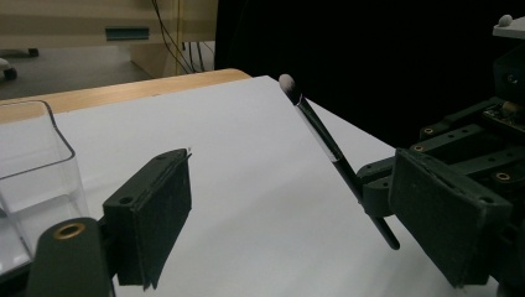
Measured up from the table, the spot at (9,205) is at 6.5 centimetres.
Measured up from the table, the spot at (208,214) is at 0.0 centimetres.
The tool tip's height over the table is 15.5 centimetres.
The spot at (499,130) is 16.8 centimetres above the table.
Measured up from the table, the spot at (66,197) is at 5.4 centimetres.
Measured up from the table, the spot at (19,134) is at 7.9 centimetres.
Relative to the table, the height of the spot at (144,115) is 0.0 centimetres.
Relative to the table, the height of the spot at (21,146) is 6.9 centimetres.
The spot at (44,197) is 6.1 centimetres above the table.
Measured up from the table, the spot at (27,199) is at 6.5 centimetres.
